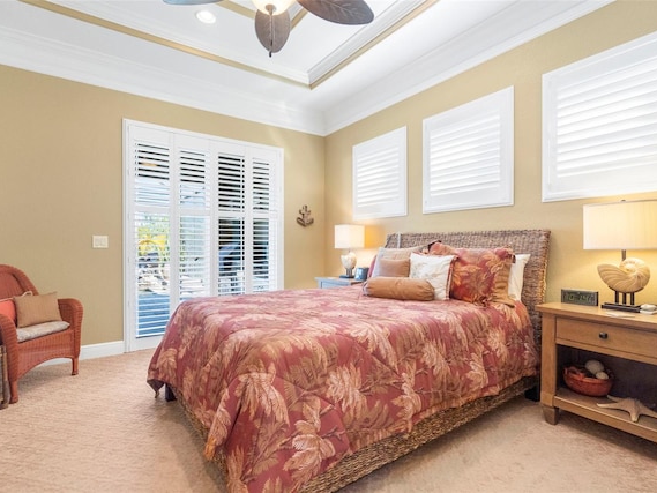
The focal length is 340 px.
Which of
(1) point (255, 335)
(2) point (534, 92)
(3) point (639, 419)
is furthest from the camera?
(2) point (534, 92)

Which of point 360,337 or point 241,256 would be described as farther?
point 241,256

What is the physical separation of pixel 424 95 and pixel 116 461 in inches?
152

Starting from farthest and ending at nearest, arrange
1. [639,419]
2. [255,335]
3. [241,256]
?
[241,256], [639,419], [255,335]

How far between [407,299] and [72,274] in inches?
128

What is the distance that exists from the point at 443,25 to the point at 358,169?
6.23 feet

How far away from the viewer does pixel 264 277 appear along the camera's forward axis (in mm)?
4671

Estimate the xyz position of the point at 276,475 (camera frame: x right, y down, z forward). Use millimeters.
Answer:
(-183, 811, 1229)

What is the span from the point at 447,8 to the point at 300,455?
128 inches

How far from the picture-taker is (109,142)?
3668 millimetres

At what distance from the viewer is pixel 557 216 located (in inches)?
101

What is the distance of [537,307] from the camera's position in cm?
218

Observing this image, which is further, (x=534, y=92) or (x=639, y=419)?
(x=534, y=92)

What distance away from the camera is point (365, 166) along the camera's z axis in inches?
174

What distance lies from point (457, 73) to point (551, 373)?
2.72 m

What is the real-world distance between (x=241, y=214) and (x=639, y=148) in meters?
3.88

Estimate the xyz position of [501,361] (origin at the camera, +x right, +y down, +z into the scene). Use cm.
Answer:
(108, 72, 210)

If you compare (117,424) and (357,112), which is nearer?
(117,424)

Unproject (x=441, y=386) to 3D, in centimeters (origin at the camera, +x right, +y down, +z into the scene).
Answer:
(60, 74, 179)

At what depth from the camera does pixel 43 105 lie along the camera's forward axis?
11.0 ft

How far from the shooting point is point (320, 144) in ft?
17.1

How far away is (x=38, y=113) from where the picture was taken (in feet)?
10.9

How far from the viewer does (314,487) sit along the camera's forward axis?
1.37 meters
